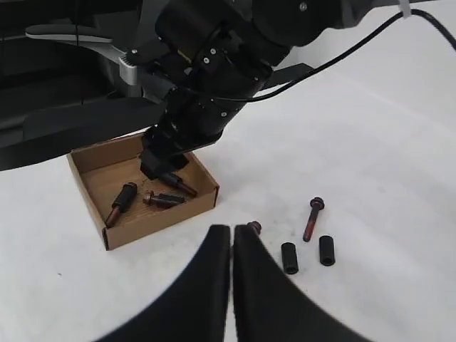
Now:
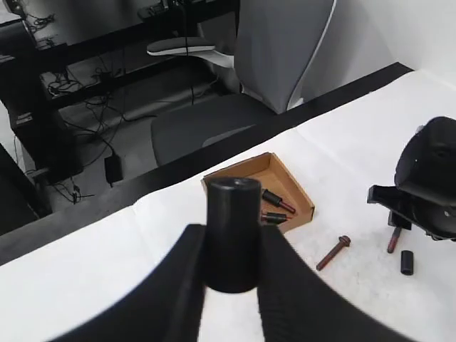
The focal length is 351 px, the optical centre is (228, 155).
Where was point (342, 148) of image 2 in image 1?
[250, 134]
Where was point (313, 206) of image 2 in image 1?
[217, 186]
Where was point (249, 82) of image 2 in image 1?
[149, 80]
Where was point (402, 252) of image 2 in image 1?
[320, 238]
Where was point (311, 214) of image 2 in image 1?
[214, 196]
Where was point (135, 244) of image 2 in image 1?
out of view
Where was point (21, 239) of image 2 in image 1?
out of view
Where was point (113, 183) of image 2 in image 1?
out of view
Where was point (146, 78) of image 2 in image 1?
[29, 84]
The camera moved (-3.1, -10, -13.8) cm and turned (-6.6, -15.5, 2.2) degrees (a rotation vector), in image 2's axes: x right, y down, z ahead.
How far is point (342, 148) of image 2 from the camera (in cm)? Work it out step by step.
In image 1: (250, 134)
Lens distortion: small
With the camera's turn undone = (250, 134) rotated by (6.6, 15.5, -2.2) degrees = (349, 88)
Shift in y = 88 - 148 = -60 px
Pixels from centre = 88 - 155 = -67 px
Depth = (focal length * move down - pixels from centre * move ahead) / shift = (351 * (-10) - (-67) * (-13.8)) / (-60) = (-3510 - 924.6) / (-60) = -4434.6 / (-60) = 73.9 cm
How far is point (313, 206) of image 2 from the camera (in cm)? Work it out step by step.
In image 1: (217, 186)
Lens distortion: small
With the camera's turn undone = (217, 186) rotated by (6.6, 15.5, -2.2) degrees = (314, 144)
Shift in y = 144 - 206 = -62 px
Pixels from centre = 144 - 155 = -11 px
Depth = (focal length * move down - pixels from centre * move ahead) / shift = (351 * (-10) - (-11) * (-13.8)) / (-62) = (-3510 - 151.8) / (-62) = -3661.8 / (-62) = 59.1 cm
